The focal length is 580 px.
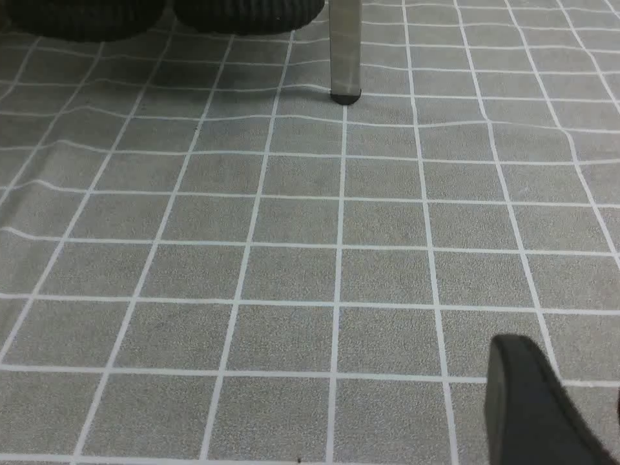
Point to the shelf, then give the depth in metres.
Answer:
[345, 51], 0.395 metres

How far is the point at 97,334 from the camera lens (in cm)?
27.2

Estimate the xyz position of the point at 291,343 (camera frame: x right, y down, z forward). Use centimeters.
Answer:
(-0.8, 5.0, 26.6)

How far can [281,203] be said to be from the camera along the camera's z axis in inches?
13.28

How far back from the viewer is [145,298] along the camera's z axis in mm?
288

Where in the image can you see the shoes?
(242, 16)

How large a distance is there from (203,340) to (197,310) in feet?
0.058

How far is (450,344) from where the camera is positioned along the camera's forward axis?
0.264 m

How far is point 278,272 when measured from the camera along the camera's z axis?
0.298 meters

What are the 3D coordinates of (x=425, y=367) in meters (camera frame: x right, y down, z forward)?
(0.051, 0.060, 0.255)

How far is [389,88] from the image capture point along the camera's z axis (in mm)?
427

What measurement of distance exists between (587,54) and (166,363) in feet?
1.314

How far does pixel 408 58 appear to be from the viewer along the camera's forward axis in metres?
0.458

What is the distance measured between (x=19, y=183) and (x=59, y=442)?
0.178 meters

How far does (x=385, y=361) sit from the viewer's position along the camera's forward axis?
0.845 feet

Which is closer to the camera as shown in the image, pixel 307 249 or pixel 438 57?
pixel 307 249

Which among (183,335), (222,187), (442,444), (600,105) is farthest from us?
(600,105)

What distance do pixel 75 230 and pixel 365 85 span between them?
22.4 cm

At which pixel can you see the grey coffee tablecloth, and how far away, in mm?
[242, 258], 306 mm

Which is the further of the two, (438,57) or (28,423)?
(438,57)
